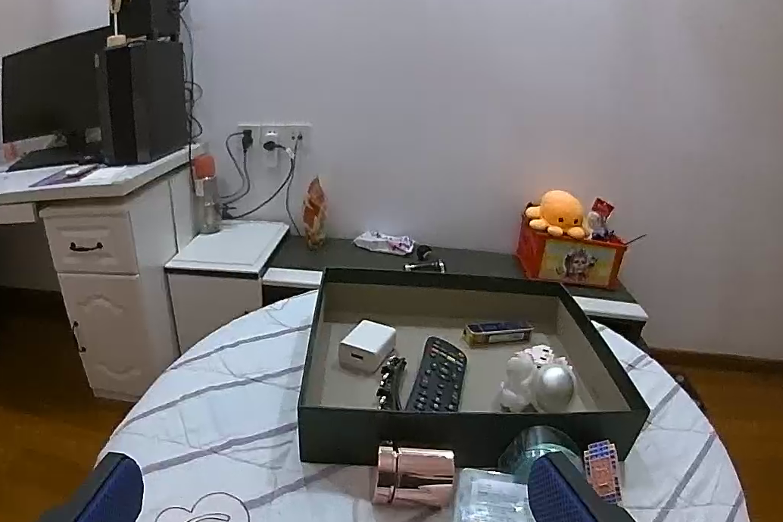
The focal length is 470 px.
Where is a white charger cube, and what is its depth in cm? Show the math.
Pixel: (367, 344)
Opposite edges: (340, 340), (391, 354)
Size in pixels = sqrt((391 - 340)^2 + (354 - 340)^2) = 53 px
Actual size: about 5.1 cm
Distance from the camera = focal length * actual size / size in pixels = 470 * 5.1 / 53 = 45.2 cm
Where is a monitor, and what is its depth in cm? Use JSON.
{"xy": [55, 89], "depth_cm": 129.0}
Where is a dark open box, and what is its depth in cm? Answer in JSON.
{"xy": [464, 441], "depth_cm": 32.2}
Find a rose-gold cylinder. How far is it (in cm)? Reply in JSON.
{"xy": [413, 476], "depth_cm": 29.0}
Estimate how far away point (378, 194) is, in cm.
152.8
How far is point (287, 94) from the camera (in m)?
1.396
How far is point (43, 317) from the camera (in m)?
1.864
